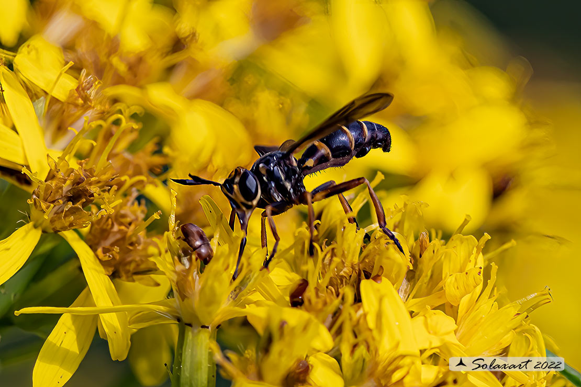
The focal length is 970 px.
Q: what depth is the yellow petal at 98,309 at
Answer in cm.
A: about 5.4 cm
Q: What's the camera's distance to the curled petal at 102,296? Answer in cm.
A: about 5.8 cm
